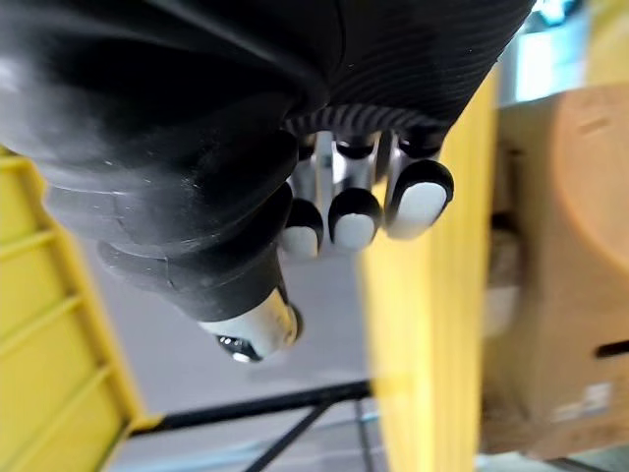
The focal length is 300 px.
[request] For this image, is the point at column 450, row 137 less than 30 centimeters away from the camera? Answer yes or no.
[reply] yes
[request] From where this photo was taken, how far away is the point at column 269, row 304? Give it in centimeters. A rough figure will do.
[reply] 10 centimeters
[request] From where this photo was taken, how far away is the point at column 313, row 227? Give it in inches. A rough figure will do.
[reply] 5 inches
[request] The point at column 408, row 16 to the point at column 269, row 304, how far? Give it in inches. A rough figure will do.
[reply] 3 inches
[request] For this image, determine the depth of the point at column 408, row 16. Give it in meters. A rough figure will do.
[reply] 0.06 meters
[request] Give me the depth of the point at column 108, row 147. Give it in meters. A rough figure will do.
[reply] 0.04 meters
